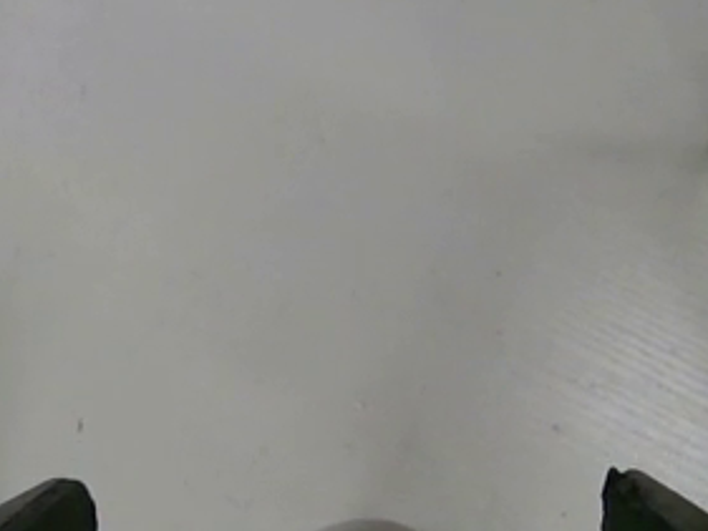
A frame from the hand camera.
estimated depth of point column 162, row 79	38.7 cm
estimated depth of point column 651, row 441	31.6 cm
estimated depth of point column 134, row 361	35.3 cm
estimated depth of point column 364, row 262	35.1 cm
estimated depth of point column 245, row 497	33.1 cm
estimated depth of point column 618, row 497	13.6 cm
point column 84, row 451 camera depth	34.5 cm
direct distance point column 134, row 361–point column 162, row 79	10.9 cm
